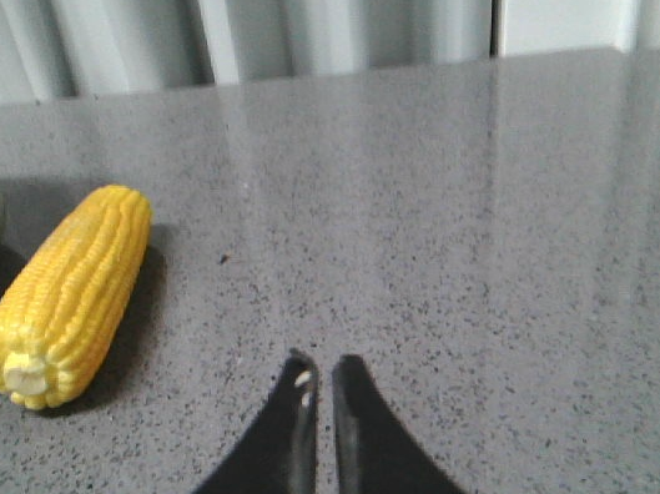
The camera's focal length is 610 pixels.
Could you estimate how far the corn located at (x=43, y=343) is from the fingertips of the gripper? (in centimetres) A rough figure will do. Just the number.
17

